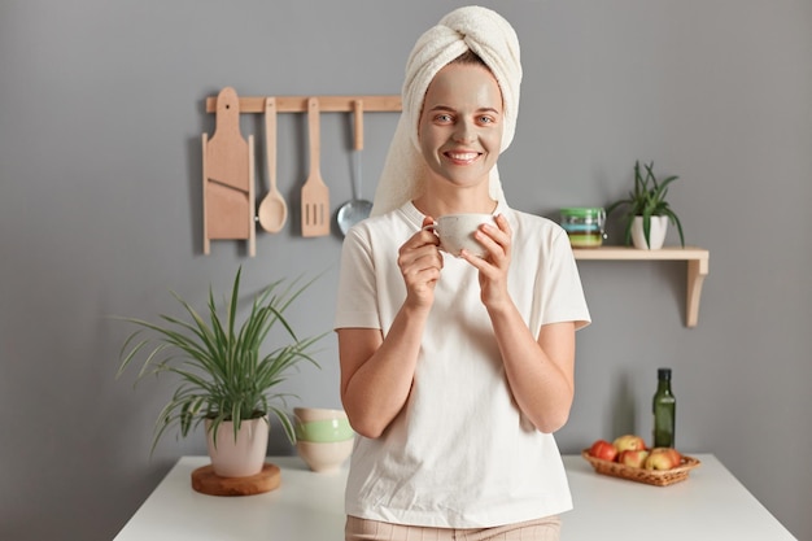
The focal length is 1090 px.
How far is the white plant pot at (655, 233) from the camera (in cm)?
238.9
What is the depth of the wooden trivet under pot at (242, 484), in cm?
224.0
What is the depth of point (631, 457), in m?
2.338
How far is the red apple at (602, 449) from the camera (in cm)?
236.9
